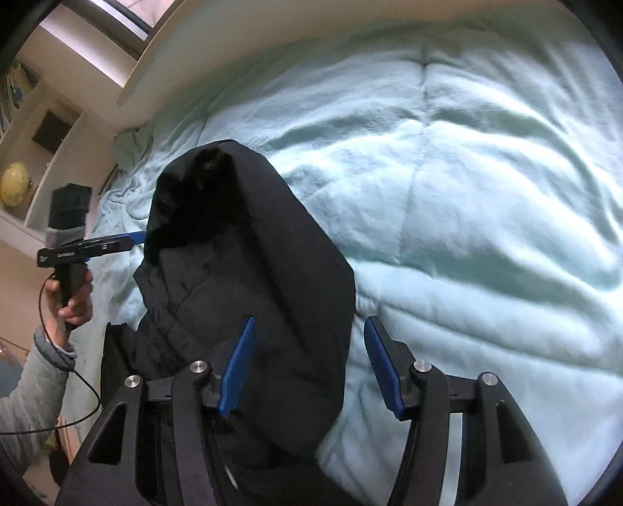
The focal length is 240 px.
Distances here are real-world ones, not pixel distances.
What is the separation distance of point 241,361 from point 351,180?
135mm

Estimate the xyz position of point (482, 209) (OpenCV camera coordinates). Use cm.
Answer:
(9.6, -2.8, 10.6)

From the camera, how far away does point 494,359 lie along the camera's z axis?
0.282ft

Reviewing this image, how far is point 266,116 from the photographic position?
0.802 ft

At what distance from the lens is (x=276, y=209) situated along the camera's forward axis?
14.8cm

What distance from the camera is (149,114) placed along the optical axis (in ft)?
1.747

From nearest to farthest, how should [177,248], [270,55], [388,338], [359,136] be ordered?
[388,338] → [359,136] → [177,248] → [270,55]

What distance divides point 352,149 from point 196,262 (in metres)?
0.160

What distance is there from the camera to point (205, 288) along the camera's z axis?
0.606ft

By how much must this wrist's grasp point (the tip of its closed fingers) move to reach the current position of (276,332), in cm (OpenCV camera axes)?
(-2.3, 1.2, 2.4)

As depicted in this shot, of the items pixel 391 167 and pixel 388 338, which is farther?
pixel 391 167

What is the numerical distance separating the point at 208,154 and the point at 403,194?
13.5cm

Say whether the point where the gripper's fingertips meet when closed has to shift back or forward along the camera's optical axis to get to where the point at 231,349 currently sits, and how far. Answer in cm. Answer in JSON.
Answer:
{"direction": "back", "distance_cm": 4.3}

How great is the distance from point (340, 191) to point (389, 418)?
153mm

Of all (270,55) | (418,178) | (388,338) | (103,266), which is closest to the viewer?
(388,338)

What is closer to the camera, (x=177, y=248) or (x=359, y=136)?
(x=359, y=136)

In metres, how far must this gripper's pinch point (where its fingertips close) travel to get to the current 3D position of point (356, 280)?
0.041

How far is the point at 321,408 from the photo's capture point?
0.134 m

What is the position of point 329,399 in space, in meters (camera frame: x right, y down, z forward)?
(0.014, 0.090, 0.136)

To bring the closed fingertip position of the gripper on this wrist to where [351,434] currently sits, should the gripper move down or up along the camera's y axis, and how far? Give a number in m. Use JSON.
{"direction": "down", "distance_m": 0.072}

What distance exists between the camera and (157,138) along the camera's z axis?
0.505 meters

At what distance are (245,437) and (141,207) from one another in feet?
1.612

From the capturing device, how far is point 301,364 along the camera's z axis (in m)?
0.144

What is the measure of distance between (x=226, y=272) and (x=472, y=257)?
0.554 ft

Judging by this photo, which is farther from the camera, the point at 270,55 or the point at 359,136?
the point at 270,55

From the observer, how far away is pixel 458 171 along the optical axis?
11.8 centimetres

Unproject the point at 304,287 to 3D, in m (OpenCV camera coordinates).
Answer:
(-0.003, 0.017, 0.146)
